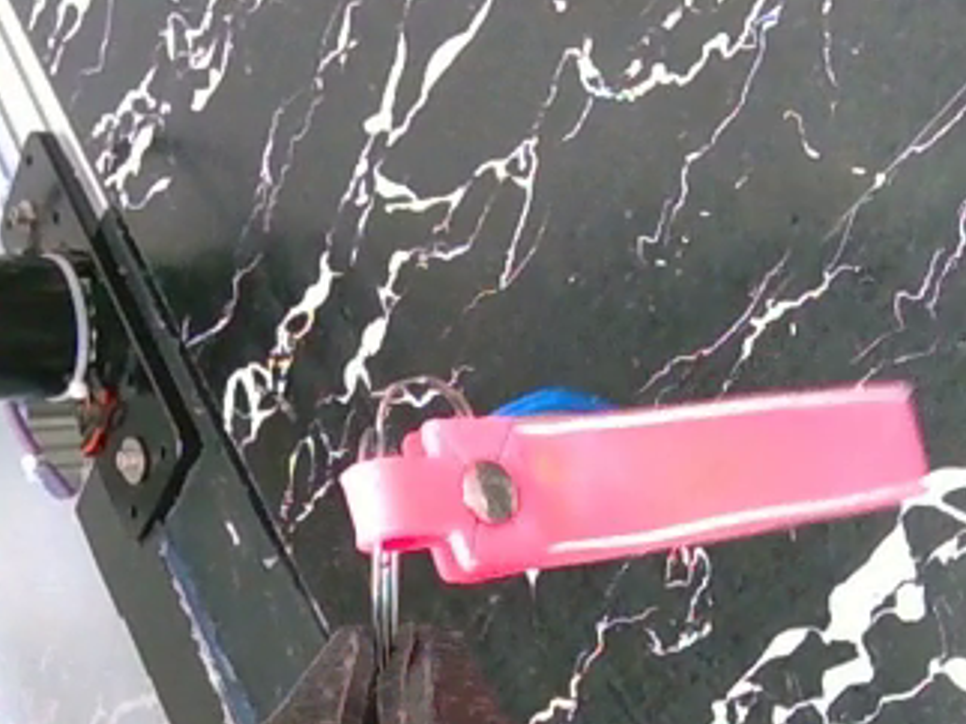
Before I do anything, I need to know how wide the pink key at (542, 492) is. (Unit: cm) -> I'd say 1.8cm.
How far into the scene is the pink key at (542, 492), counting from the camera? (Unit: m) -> Somewhere near 0.143m.
